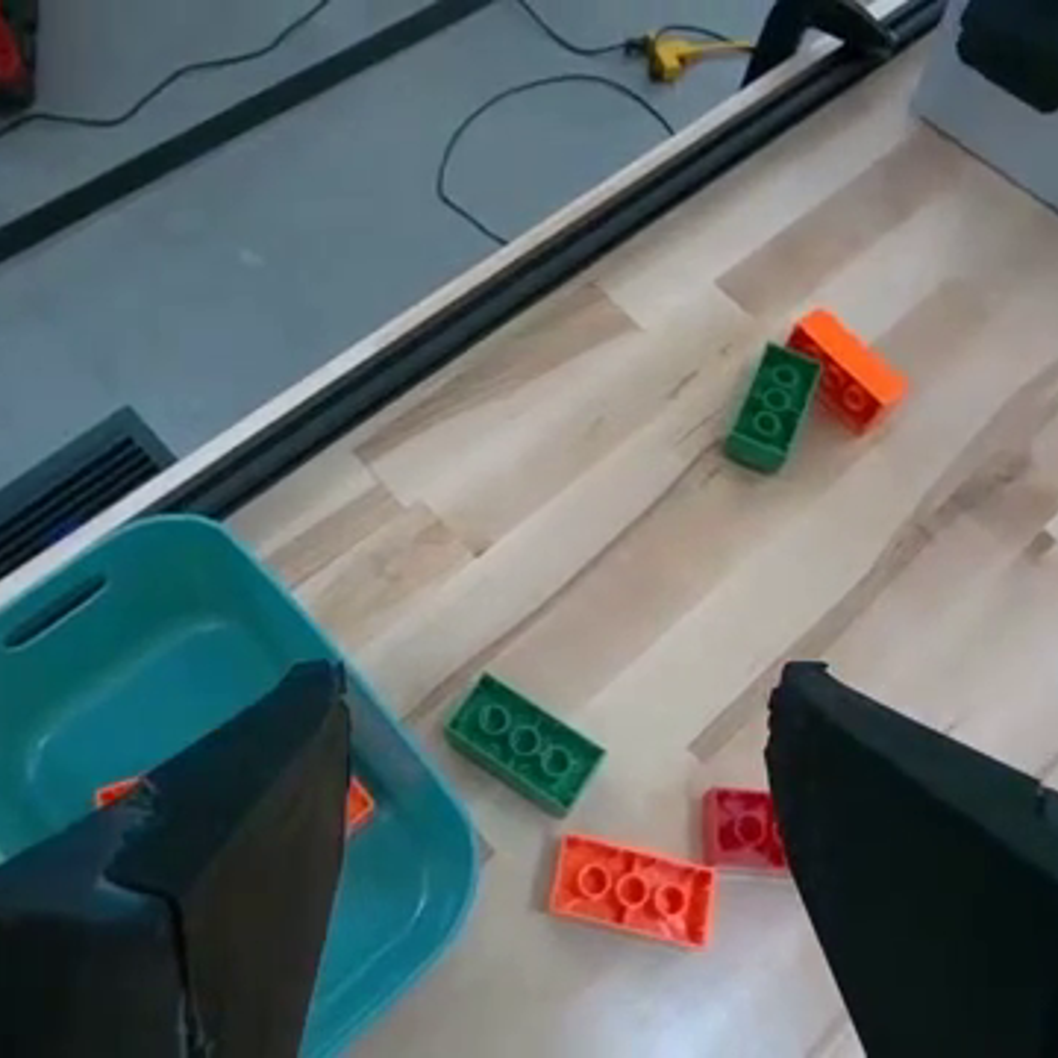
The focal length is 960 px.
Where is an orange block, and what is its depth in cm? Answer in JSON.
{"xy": [862, 383], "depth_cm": 48.4}
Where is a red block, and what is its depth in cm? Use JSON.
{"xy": [739, 809], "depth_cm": 40.4}
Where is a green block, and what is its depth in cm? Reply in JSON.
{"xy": [509, 736], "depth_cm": 41.1}
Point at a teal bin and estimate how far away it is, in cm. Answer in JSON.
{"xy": [151, 642], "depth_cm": 43.4}
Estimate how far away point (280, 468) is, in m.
0.48
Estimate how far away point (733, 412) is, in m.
0.51
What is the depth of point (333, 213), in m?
1.66
